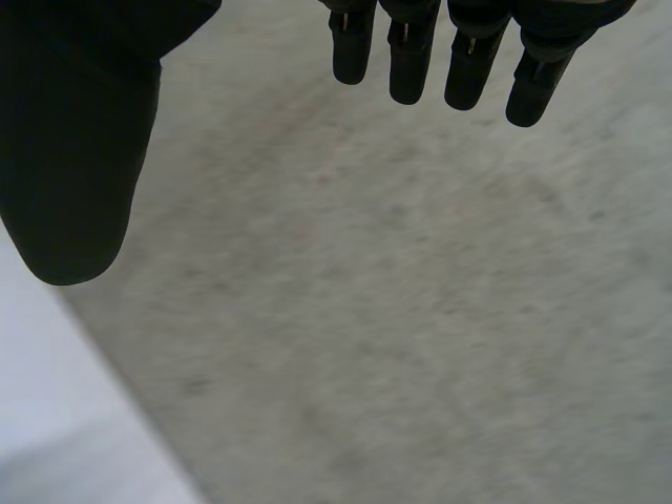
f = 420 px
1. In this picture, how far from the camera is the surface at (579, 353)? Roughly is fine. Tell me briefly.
The depth is 51 cm.
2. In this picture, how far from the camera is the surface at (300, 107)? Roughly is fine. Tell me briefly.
The depth is 56 cm.
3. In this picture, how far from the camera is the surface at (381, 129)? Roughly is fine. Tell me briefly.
The depth is 56 cm.
